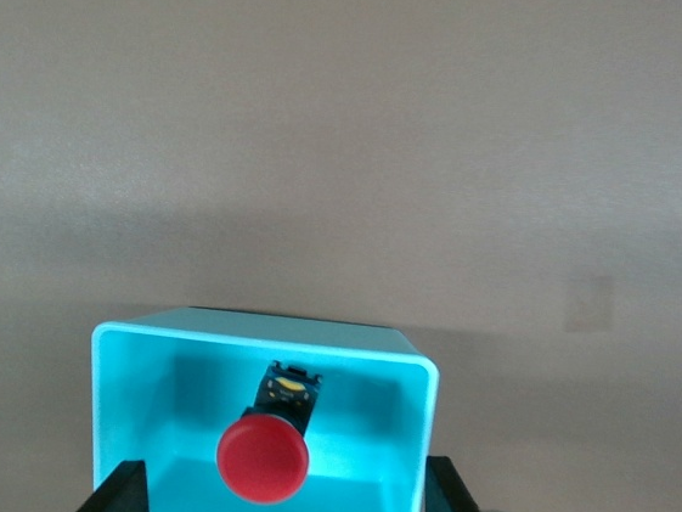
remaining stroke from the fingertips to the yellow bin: Yellow bin not found.
pixel of the red button: (263,459)
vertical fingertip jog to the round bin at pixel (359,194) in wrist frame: Not found.
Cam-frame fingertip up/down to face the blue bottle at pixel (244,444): No blue bottle visible.
